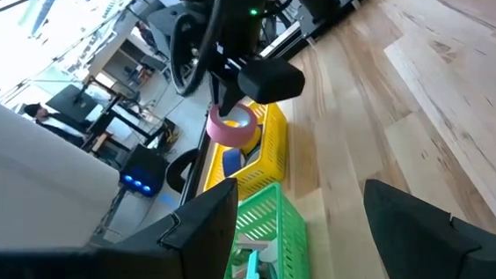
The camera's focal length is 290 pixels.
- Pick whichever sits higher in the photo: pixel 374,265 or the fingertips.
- the fingertips
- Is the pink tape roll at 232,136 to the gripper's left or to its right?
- left
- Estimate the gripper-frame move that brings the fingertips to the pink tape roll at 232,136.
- left 6.6 cm, down 5.0 cm and forward 23.2 cm
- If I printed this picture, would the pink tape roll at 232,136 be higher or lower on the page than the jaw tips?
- higher
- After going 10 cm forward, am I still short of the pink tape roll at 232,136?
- yep
